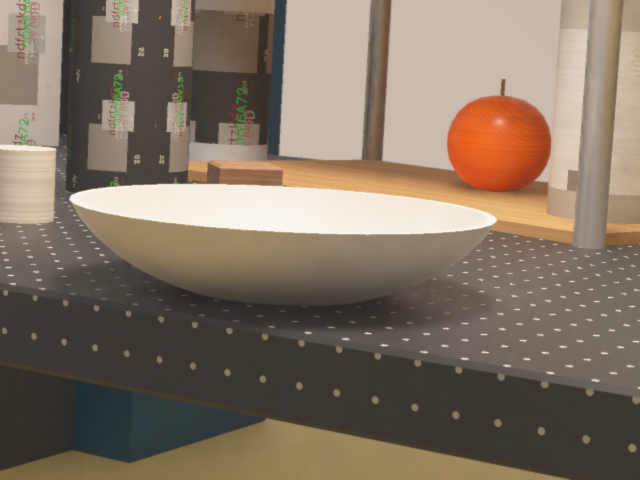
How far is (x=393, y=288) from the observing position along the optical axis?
559 millimetres

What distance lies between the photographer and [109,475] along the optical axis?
2.988m

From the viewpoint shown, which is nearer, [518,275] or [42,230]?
[518,275]

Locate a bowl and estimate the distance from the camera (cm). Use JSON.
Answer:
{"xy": [278, 253], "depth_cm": 52.2}

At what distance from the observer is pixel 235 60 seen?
114.0 cm

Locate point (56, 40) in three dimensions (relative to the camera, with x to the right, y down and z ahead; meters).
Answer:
(-0.202, -0.153, 1.229)

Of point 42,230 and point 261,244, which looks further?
point 42,230

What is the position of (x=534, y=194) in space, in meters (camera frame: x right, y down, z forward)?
(0.132, -0.028, 0.982)

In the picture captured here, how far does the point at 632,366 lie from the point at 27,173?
360 millimetres

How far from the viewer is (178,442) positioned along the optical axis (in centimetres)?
320.3

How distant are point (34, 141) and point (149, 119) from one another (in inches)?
16.14

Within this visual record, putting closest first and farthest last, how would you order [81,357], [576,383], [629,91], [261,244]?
1. [576,383]
2. [261,244]
3. [81,357]
4. [629,91]

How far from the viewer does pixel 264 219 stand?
660 millimetres

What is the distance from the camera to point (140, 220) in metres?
0.531

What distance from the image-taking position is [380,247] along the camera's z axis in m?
0.527

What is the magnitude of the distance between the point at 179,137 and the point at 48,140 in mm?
404

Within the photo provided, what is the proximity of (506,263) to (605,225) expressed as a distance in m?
0.093

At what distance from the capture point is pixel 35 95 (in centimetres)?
122.5
